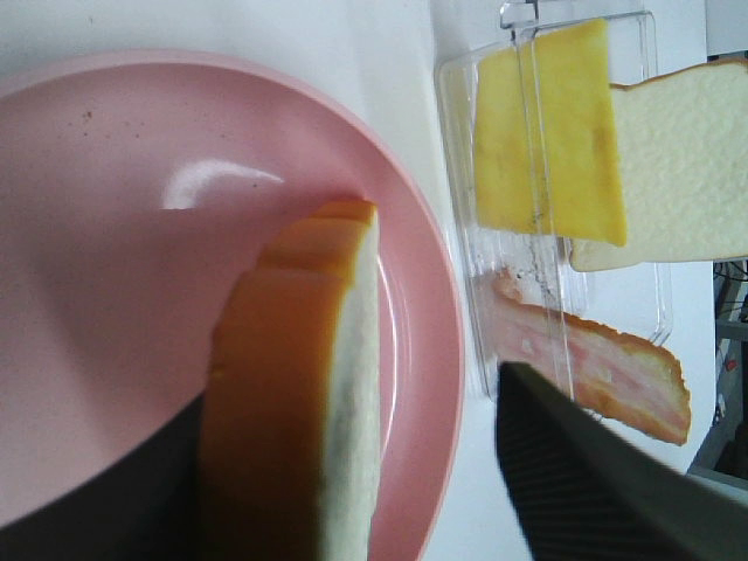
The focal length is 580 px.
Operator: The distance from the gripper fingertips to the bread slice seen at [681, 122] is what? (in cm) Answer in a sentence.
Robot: Measured from the fingertips, the bread slice seen at [681, 122] is 25.8 centimeters away.
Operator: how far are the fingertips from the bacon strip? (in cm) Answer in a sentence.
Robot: Measured from the fingertips, the bacon strip is 15.6 centimeters away.
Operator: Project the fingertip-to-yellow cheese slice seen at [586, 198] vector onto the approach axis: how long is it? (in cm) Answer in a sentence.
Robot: Depth-wise, along the approach, the yellow cheese slice seen at [586, 198] lies in front of the fingers by 11.2 centimeters.
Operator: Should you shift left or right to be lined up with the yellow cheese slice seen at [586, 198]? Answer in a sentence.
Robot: To reach the yellow cheese slice seen at [586, 198], the hand has to go right.
